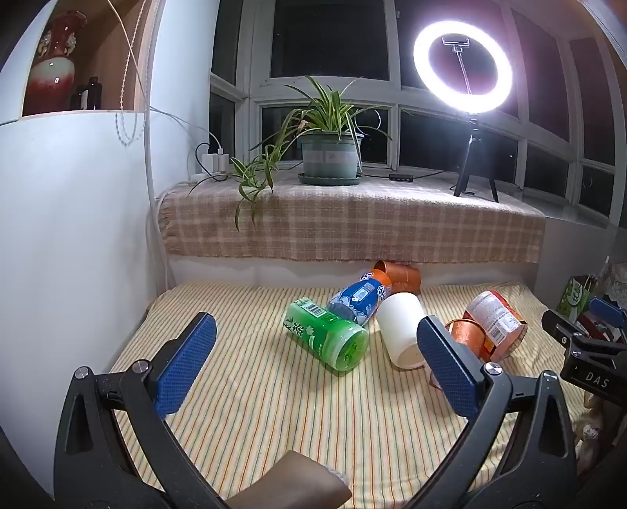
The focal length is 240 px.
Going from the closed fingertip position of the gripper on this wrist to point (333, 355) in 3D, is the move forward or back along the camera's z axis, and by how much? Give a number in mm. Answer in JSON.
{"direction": "forward", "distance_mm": 141}

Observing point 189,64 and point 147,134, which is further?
point 189,64

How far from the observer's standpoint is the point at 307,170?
52.8 centimetres

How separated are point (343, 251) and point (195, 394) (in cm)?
35.7

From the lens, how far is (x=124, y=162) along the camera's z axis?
33.2 cm

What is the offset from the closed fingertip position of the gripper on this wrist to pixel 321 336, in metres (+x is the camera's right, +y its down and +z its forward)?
(0.009, 0.077, 0.162)

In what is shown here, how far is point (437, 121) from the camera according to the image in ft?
3.389

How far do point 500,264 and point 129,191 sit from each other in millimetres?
838

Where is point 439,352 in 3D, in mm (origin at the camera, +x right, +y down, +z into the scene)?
(49, 41, 79)

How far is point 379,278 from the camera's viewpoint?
16.13 inches

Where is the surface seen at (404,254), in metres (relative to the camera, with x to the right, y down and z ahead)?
(0.180, 0.012, 0.462)

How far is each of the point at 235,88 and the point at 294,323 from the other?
0.961m

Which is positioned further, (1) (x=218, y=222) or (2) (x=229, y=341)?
(1) (x=218, y=222)

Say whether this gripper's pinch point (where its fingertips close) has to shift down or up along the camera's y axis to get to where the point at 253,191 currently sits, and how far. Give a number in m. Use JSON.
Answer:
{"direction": "up", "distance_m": 0.133}

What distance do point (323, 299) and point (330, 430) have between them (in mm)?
267

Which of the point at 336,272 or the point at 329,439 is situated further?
the point at 336,272

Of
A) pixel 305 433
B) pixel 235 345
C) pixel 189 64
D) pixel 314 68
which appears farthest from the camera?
pixel 314 68

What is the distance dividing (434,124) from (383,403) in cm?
128.6

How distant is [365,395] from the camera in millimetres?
258

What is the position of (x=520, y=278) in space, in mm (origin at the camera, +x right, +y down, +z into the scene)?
(565, 82, 479)

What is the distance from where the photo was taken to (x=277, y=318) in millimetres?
403

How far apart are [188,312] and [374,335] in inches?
13.24

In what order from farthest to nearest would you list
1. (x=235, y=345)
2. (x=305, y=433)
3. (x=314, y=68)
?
(x=314, y=68) → (x=235, y=345) → (x=305, y=433)

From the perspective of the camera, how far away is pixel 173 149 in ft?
1.589

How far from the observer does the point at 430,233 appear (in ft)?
1.445

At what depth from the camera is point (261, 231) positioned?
45.7 centimetres

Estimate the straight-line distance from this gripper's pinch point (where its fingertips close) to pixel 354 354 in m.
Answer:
0.195
